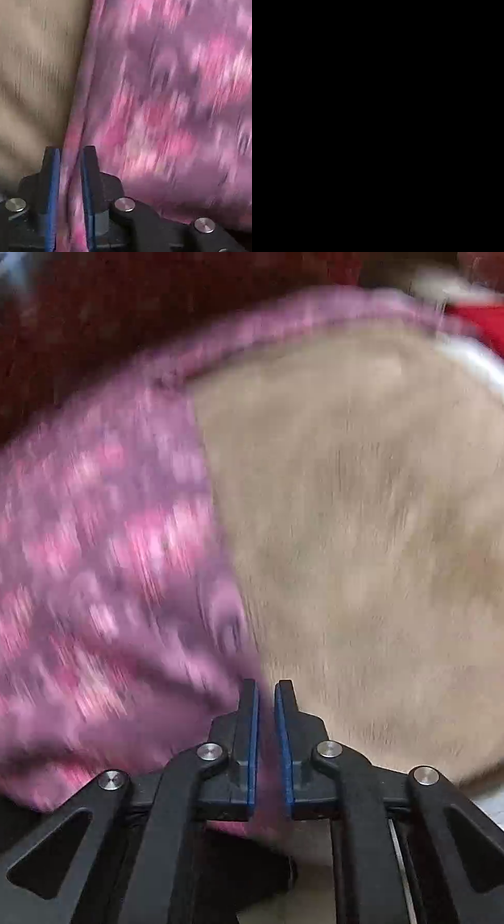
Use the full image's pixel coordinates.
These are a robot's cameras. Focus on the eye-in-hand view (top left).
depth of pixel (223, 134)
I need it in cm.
17.4 centimeters or so.
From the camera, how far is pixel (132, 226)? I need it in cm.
Around 7.0 centimeters.
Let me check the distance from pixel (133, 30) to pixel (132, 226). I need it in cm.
Looks like 12.7 centimeters.
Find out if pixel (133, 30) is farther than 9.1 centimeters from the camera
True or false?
True.
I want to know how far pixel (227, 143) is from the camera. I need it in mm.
It's about 174 millimeters away.
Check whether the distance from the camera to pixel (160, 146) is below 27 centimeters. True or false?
True.
